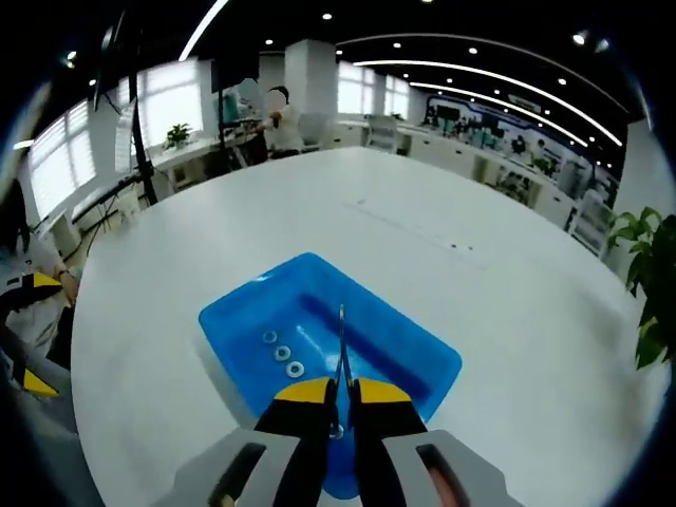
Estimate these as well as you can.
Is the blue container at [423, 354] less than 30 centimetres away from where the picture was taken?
yes
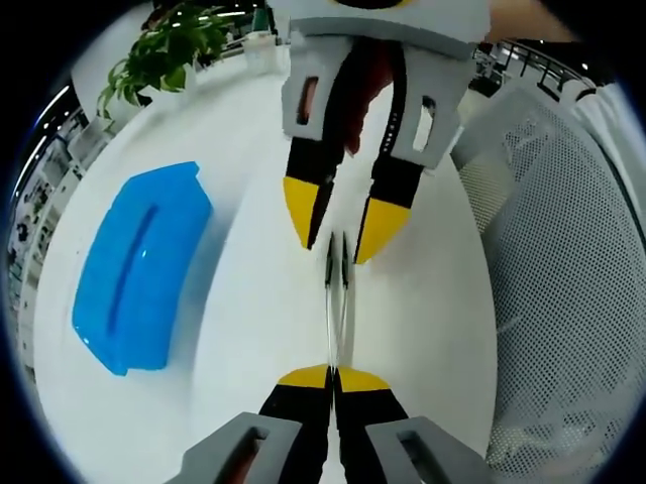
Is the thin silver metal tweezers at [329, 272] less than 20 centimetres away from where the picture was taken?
yes
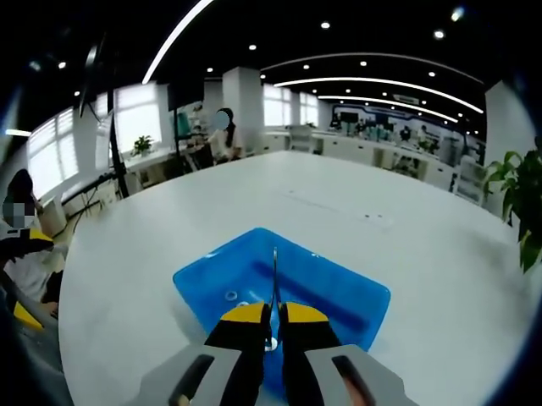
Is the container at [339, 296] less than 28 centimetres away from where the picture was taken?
yes
